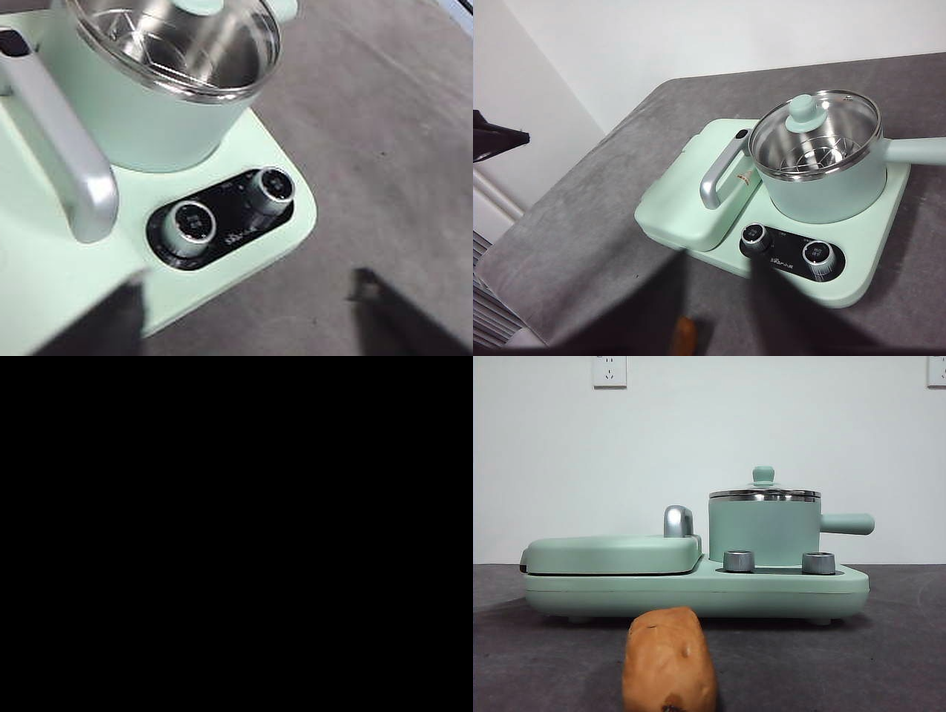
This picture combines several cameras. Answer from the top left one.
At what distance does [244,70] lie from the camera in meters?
0.453

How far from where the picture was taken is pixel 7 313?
31.0 cm

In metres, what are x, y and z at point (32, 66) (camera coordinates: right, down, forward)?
(-0.115, -0.063, 0.351)

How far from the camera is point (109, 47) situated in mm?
364

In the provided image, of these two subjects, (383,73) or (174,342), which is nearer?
(174,342)

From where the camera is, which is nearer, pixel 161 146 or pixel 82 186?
pixel 82 186

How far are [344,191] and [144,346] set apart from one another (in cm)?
26.9

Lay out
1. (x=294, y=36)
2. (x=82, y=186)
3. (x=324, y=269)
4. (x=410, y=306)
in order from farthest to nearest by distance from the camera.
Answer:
1. (x=294, y=36)
2. (x=324, y=269)
3. (x=82, y=186)
4. (x=410, y=306)

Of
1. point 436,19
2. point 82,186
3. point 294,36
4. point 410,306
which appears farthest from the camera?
point 436,19

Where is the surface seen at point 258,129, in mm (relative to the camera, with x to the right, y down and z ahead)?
(18, -40, 519)

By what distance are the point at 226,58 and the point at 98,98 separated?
117mm

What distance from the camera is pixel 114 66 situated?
36.7 centimetres

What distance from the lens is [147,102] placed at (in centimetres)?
38.0

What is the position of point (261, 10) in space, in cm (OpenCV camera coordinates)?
(1.9, -12.6, 46.1)

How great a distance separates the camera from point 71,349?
9.3cm

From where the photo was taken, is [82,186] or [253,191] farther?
[253,191]

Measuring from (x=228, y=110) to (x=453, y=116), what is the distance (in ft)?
1.549

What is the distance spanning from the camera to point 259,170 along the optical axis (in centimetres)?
46.7

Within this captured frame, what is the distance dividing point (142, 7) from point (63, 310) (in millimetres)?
208

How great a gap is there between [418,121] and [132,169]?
1.410ft

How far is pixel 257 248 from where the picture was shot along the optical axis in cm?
44.6

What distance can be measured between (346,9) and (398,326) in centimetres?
78.1

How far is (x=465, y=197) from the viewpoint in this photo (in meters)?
0.697
